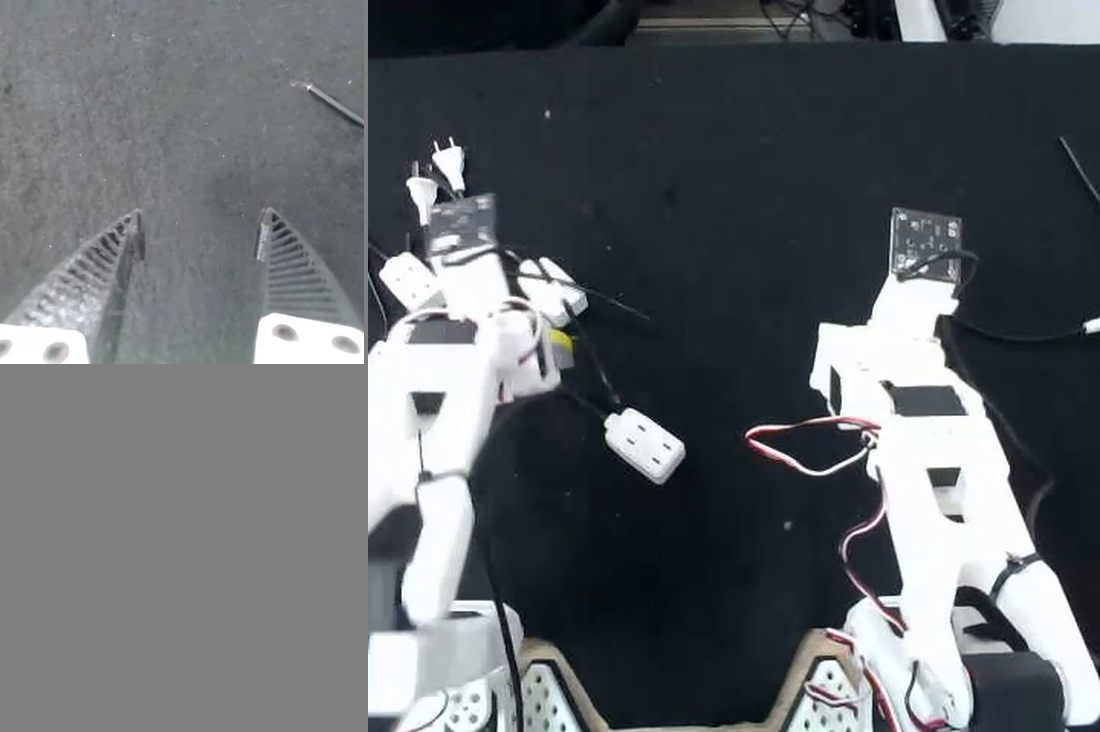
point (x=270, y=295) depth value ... 9.2 centimeters.
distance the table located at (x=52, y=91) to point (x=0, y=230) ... 7.8 centimeters.
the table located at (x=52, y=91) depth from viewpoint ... 18.4 centimeters.
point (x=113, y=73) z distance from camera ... 18.1 centimeters.
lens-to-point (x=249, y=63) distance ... 17.1 centimeters.
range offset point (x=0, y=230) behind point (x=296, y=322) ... 9.8 centimeters.
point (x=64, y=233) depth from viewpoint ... 17.3 centimeters.
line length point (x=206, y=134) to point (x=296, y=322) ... 10.7 centimeters.
